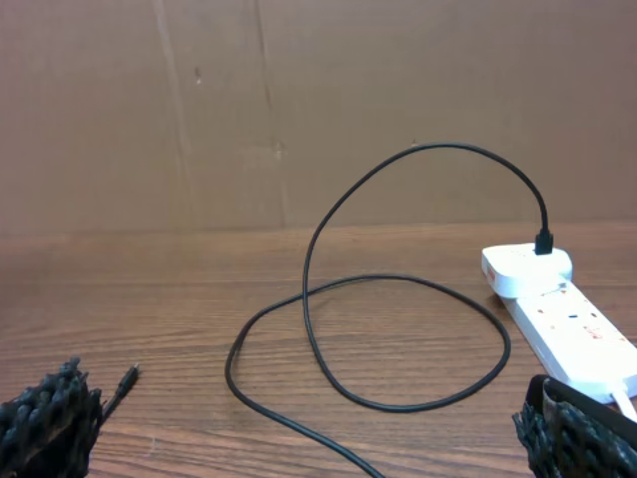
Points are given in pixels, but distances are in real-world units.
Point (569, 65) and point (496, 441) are 447mm apart.
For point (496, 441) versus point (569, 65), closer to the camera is point (496, 441).
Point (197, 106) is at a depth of 611mm.
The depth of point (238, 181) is 646mm.
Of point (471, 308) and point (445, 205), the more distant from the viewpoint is point (445, 205).
